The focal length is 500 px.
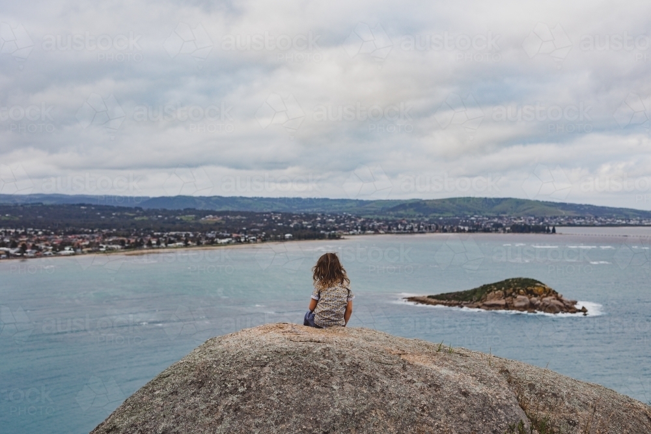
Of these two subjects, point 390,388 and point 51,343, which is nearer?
point 390,388

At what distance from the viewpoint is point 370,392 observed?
7.12m

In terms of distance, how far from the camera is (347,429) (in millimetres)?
6598

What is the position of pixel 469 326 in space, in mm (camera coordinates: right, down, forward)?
(17115, 13040, 59156)

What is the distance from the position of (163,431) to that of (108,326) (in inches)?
2299

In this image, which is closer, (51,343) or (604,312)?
(51,343)

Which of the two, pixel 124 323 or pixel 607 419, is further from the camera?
pixel 124 323

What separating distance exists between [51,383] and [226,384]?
41.4m

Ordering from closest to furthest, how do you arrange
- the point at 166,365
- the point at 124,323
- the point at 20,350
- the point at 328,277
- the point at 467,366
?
1. the point at 467,366
2. the point at 328,277
3. the point at 166,365
4. the point at 20,350
5. the point at 124,323

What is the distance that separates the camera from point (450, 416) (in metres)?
6.94

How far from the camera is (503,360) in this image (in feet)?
31.0

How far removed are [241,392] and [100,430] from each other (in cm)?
198

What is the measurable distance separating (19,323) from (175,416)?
67.7 m

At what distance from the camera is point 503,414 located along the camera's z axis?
23.4 feet

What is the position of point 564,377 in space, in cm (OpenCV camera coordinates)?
(437, 293, 905)

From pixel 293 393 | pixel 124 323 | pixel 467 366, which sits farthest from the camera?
pixel 124 323

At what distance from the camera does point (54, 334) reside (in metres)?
56.8

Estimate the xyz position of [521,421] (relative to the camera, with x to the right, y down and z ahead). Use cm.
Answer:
(279, 292, 706)

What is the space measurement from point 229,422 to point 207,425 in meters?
0.28

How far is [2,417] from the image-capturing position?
3378cm

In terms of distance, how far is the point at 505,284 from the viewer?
75062mm

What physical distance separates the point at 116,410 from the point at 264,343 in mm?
2340

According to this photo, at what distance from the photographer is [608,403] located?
26.9 ft
